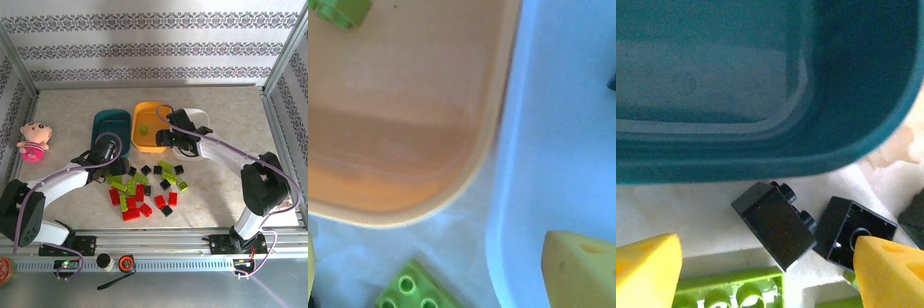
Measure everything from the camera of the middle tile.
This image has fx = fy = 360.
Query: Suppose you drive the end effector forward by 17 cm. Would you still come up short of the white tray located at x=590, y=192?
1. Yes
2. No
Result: 2. No
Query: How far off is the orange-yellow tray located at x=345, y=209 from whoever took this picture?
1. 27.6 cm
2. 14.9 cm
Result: 2. 14.9 cm
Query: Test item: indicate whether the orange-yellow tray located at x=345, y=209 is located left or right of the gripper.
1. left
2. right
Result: 1. left
